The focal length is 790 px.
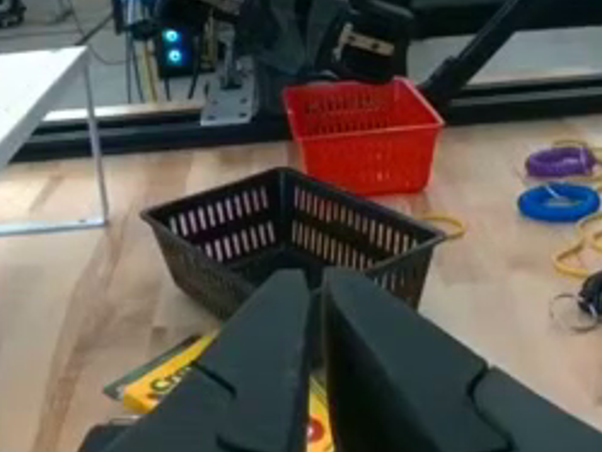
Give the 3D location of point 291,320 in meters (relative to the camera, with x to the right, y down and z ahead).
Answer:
(-0.001, 0.010, 0.088)

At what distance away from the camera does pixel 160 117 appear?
31.08 inches

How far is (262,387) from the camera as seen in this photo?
72 mm

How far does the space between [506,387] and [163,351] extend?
38.2cm

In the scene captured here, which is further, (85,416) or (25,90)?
(25,90)

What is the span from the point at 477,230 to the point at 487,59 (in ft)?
0.84

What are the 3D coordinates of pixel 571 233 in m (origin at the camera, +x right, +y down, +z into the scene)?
(0.180, 0.004, 0.539)

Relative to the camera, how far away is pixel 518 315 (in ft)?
1.47

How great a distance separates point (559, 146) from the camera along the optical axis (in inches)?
27.20

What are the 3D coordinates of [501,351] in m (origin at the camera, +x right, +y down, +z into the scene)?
(0.102, 0.064, 0.419)

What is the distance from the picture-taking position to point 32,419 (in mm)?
389

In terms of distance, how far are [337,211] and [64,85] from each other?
0.633ft

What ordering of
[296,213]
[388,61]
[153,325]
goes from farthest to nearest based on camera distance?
[388,61]
[296,213]
[153,325]

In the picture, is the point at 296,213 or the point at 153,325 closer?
the point at 153,325

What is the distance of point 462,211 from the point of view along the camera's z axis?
579 mm

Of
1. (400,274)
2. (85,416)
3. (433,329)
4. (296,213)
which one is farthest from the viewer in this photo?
(296,213)

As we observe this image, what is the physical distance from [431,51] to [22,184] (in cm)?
64.8

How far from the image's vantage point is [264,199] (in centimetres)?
53.1

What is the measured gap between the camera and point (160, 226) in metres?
0.48

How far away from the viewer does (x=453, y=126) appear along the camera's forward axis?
75.9 centimetres

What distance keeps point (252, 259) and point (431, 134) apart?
0.17m

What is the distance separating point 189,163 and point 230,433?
0.67 metres

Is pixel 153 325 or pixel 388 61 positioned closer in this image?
pixel 153 325
